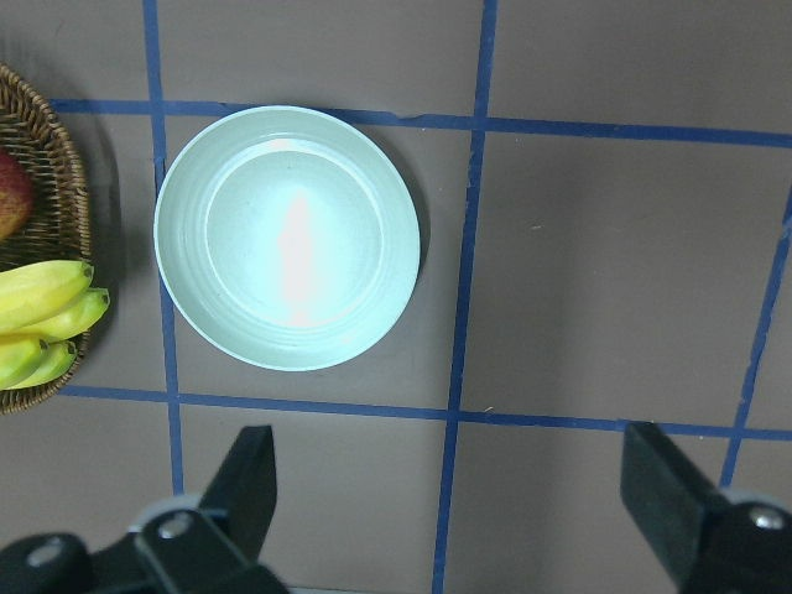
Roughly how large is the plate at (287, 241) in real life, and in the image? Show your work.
Actual size: about 19.7 cm
Edges: (155, 238), (418, 238)
Apparent size = 418 - 155 = 263 px
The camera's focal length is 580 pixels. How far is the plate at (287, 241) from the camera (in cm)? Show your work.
Depth = focal length * actual size / apparent size = 580 * 19.7 / 263 = 43.4 cm
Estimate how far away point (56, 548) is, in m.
0.094
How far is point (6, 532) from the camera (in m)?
0.543
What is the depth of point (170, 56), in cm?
41.9
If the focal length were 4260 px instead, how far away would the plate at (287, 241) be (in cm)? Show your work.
Depth = focal length * actual size / apparent size = 4260 * 19.7 / 263 = 319.1 cm
